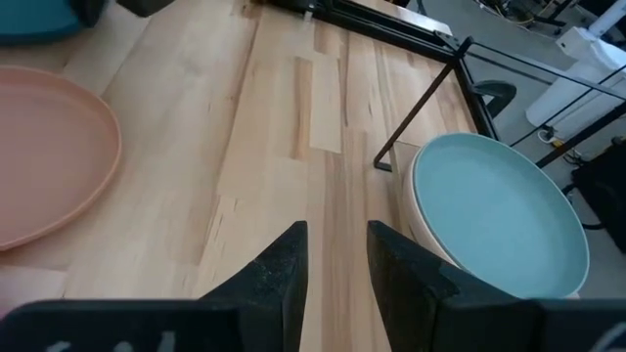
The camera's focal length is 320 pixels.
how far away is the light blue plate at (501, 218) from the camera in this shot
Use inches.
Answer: 13.1
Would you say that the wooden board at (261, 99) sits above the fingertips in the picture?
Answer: yes
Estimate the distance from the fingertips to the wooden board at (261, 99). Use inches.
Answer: 13.2
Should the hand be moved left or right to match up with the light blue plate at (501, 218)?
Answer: right
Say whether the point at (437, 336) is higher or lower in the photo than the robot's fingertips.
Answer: lower
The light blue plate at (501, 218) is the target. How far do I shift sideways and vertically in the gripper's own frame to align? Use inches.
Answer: right by 7.4, down by 4.0
